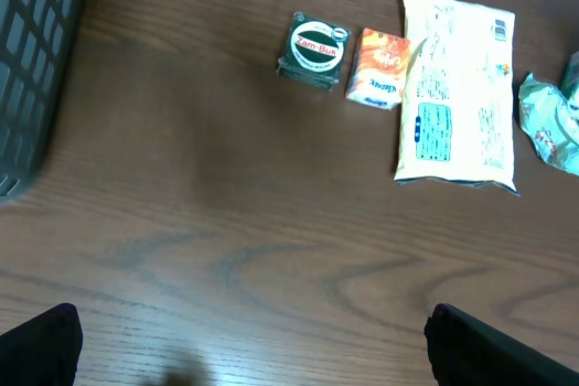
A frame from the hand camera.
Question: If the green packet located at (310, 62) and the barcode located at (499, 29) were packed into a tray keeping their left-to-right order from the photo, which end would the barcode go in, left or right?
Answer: right

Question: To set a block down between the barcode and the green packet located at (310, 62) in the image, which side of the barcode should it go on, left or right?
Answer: left

